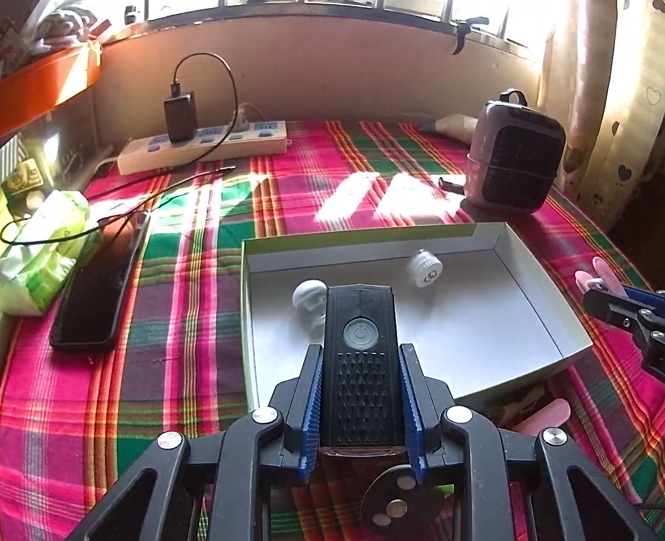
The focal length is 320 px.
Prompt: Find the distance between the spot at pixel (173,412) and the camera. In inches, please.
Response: Estimated at 6.7 in.

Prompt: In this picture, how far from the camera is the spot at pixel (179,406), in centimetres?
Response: It's about 17.4 cm away.

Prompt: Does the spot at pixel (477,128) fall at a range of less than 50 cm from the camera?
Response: yes

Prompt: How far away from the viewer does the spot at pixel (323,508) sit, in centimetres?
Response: Somewhere near 13.9 cm.

